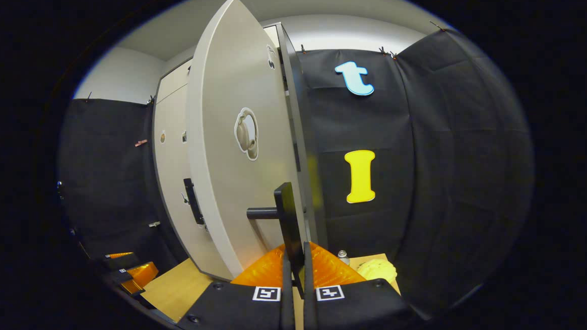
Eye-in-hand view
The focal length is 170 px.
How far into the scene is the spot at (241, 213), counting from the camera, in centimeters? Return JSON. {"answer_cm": 10.4}
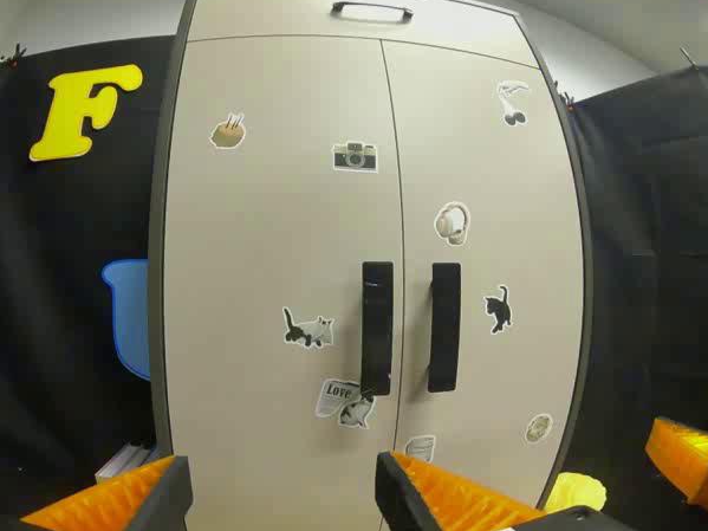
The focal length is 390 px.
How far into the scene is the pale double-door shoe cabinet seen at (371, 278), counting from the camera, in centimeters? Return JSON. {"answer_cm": 35.7}
